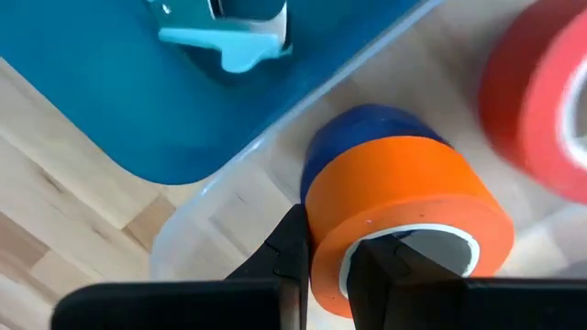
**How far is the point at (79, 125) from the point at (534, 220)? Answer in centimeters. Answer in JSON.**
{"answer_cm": 19.5}

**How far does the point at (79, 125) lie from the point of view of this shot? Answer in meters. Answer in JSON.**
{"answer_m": 0.069}

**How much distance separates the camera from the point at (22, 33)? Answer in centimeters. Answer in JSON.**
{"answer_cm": 7.0}

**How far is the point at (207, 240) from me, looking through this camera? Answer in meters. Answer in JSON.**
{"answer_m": 0.167}

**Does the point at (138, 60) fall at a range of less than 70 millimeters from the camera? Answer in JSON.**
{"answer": false}

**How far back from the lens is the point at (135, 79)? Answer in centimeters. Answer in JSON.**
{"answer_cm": 9.4}

